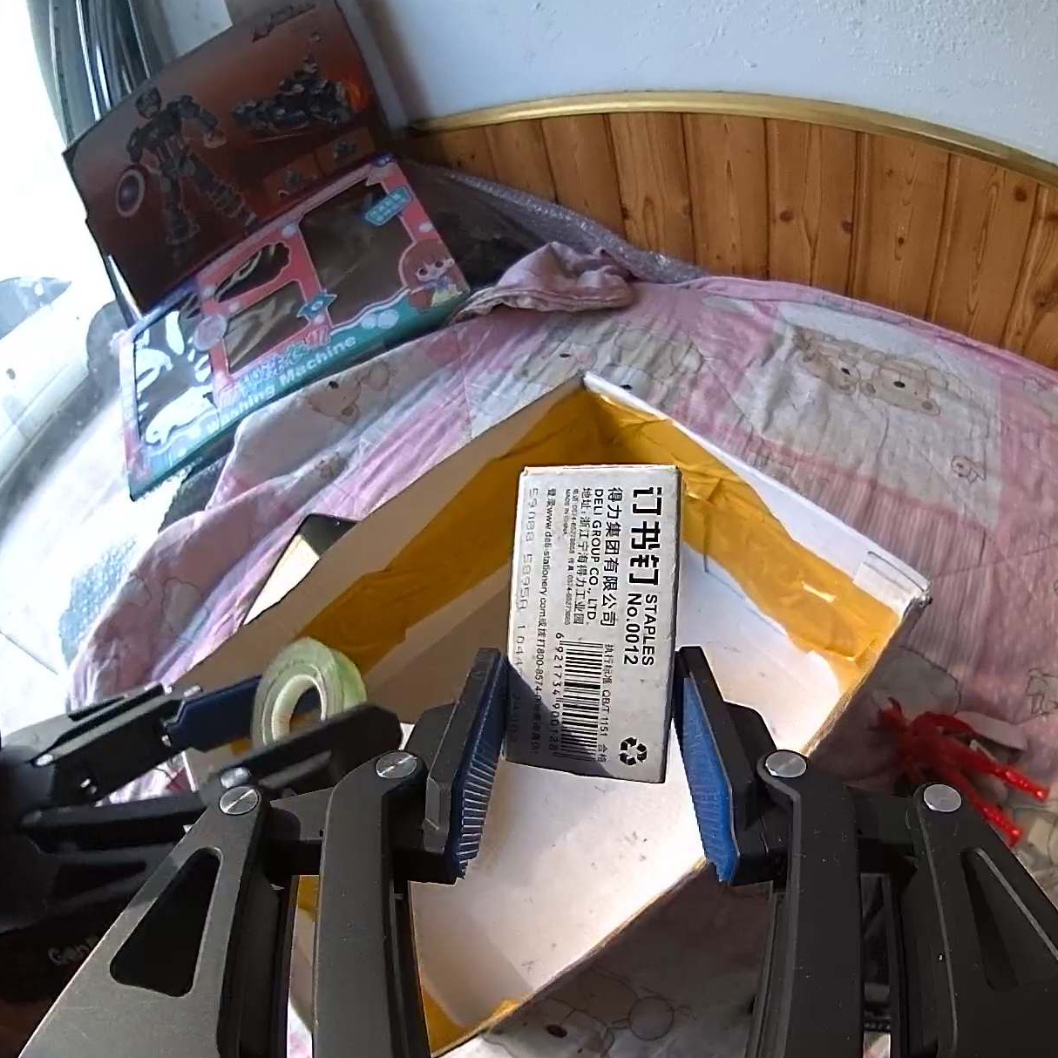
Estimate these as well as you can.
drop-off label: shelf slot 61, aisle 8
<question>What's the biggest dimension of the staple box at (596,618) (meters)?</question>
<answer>approx. 0.068 meters</answer>
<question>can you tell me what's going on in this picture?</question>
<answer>a black gripper with blue pads is at a small box of staples above an open cardboard box on a bed, while another gripper on the left is by a roll of tape.</answer>
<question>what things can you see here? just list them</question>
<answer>staple box, open cardboard box, roll of tape, grippers, toy packaging, bedding, red plastic object</answer>
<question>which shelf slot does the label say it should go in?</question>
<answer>slot 61</answer>
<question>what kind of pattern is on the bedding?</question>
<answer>it has cartoon bears on pink and pale patches.</answer>
